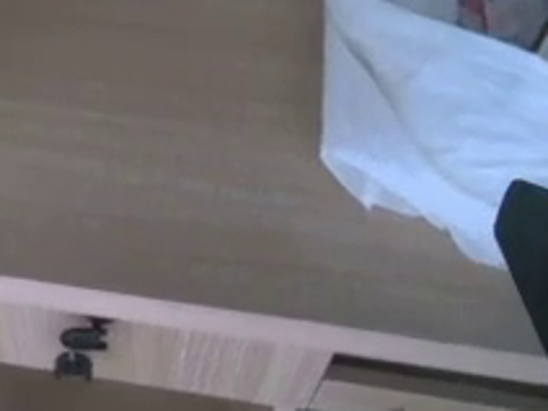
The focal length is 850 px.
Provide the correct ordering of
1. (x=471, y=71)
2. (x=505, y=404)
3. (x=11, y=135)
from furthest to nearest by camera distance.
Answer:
(x=505, y=404) > (x=11, y=135) > (x=471, y=71)

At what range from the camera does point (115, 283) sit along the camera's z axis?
0.46 meters

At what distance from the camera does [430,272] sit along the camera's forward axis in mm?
504

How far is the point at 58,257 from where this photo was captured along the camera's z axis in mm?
466

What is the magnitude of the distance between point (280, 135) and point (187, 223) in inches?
3.58

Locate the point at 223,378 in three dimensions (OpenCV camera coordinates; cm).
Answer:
(-3.3, 11.2, 56.0)

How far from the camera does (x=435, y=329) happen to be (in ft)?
1.58

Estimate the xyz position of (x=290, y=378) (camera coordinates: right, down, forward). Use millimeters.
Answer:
(9, 109, 554)

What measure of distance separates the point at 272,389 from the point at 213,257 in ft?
0.43

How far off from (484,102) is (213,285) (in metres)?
0.17

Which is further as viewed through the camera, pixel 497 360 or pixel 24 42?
pixel 24 42

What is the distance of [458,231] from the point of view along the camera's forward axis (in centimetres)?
48.2

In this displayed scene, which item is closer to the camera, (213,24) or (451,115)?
(451,115)

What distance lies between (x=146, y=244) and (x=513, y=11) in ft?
1.04

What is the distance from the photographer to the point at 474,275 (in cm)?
50.8

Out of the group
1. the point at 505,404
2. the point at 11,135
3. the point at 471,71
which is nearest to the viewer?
the point at 471,71

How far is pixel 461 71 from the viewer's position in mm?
473

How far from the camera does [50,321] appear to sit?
50.0cm

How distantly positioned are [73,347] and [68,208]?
8.2cm

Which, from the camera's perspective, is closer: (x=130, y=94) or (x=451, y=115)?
(x=451, y=115)

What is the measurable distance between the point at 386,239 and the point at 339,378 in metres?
0.10

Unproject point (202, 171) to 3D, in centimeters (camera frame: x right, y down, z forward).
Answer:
(-4.3, -1.9, 52.1)

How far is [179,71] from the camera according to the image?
570 millimetres
